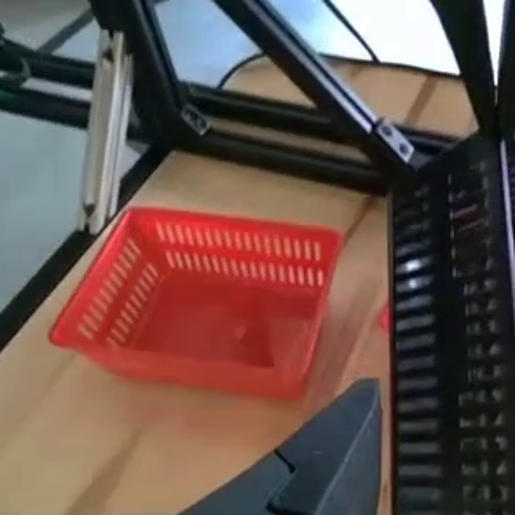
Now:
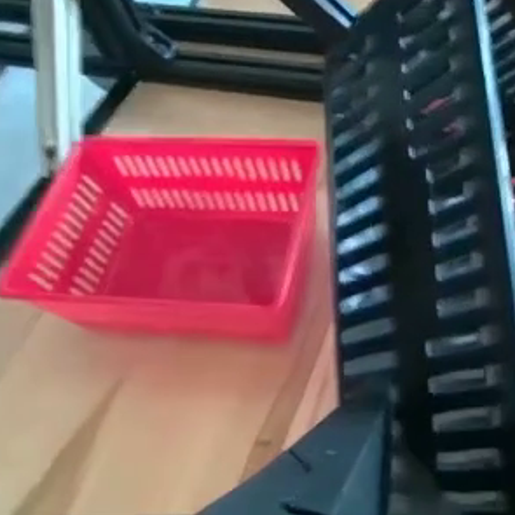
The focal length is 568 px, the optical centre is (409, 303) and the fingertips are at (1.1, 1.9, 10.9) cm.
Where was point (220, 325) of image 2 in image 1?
[245, 385]
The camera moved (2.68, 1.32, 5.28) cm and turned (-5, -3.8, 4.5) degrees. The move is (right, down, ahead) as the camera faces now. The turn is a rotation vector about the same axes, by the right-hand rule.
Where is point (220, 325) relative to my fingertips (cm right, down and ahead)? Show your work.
In image 1: (245, 385)
Lens distortion: small
Corrected for the turn = (245, 385) rotated by (5, 3.8, -4.5) degrees = (291, 345)
Shift in x = 291 - 220 = 71 px
Pixels from centre = 291 - 409 = -118 px
Depth = (focal length * move right - pixels from centre * move ahead) / shift = (568 * 2.68 - (-118) * 5.28) / 71 = (1522.24 - (-623.04)) / 71 = 2145.28 / 71 = 30.2 cm
Right of the camera = (x - centre x) * depth / focal length = (220 - 409) * 30.2 / 568 = -10.0 cm
Down from the camera = (y - centre y) * depth / focal length = (325 - 303) * 30.2 / 568 = 1.2 cm
From the fingertips = (right, down, depth) - fingertips = (-10.0, 1.2, 30.2) - (1.1, 1.9, 10.9) = (-11.1, -0.7, 19.3) cm
Between the fingers? no
